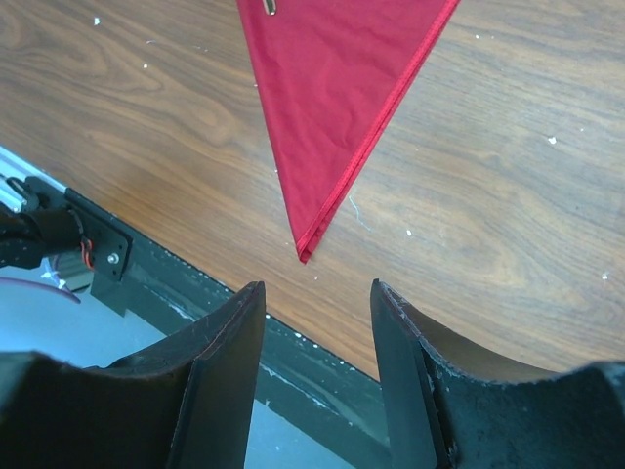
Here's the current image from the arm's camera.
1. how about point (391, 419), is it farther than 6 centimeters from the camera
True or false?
True.
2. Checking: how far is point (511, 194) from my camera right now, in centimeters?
About 33.0 centimeters.
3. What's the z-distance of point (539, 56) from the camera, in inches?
About 11.8 inches.
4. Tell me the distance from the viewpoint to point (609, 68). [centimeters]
About 28.7 centimeters.
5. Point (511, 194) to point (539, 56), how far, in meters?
About 0.111 meters.
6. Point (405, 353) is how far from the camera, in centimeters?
About 8.8 centimeters.
